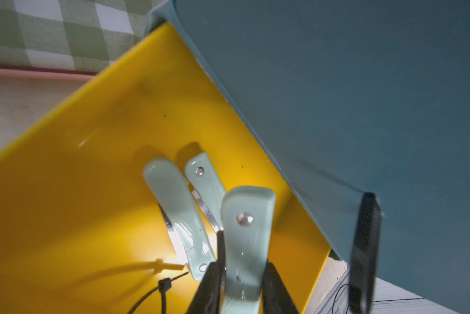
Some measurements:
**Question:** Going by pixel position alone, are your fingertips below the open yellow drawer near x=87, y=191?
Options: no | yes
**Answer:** yes

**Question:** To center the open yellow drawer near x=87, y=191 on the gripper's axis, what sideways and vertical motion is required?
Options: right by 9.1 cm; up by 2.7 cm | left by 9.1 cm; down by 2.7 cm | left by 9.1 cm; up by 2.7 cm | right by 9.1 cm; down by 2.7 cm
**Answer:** left by 9.1 cm; up by 2.7 cm

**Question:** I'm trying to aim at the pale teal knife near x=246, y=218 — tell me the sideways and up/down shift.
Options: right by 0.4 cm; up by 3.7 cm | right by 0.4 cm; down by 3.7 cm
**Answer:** right by 0.4 cm; up by 3.7 cm

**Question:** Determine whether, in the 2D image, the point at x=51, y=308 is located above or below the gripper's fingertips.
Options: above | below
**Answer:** below

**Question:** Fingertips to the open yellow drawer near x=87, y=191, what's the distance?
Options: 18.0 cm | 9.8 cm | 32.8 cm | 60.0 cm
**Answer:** 9.8 cm

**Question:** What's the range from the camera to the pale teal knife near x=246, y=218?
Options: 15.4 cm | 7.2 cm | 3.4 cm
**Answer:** 7.2 cm

